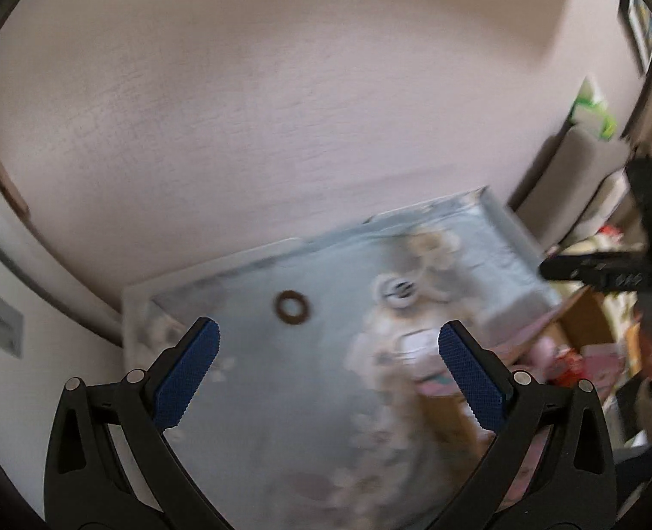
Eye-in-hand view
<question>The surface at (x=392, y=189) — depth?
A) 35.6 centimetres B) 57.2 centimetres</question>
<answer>A) 35.6 centimetres</answer>
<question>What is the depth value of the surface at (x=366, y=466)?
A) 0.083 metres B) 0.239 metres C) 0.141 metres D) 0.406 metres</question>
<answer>B) 0.239 metres</answer>
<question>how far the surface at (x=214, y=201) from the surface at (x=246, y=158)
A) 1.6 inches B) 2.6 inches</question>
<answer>B) 2.6 inches</answer>
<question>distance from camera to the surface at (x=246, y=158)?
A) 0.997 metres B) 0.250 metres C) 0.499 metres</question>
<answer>B) 0.250 metres</answer>
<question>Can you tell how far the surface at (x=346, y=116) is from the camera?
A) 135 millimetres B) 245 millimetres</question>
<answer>B) 245 millimetres</answer>
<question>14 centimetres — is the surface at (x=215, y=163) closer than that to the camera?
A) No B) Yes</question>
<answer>A) No</answer>
